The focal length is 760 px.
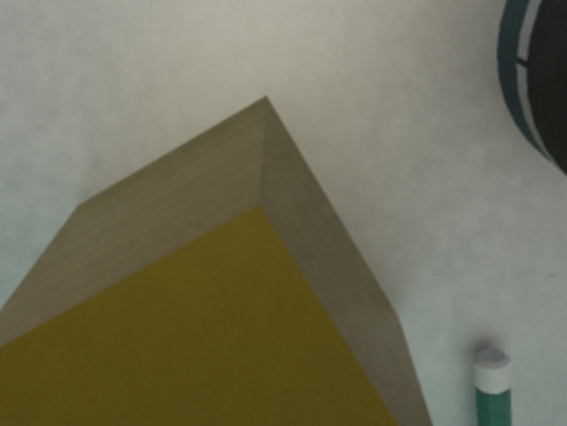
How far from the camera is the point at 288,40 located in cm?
16.3

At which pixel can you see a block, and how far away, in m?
(213, 350), 0.107 m

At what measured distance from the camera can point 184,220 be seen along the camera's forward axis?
0.367 feet

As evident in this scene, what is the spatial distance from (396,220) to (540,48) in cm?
5.5

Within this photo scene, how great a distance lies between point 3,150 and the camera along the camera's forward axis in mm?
171

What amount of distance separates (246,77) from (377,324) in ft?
0.199

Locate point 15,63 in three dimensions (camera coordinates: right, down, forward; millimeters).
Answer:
(-58, -33, 164)

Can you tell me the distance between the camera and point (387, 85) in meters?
0.166

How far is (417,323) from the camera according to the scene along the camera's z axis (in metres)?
0.186

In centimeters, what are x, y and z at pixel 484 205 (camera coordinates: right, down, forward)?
(4.6, -0.2, 17.6)

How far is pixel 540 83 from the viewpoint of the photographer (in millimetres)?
137

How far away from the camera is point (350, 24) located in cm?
16.2

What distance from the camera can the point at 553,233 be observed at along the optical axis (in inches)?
7.02
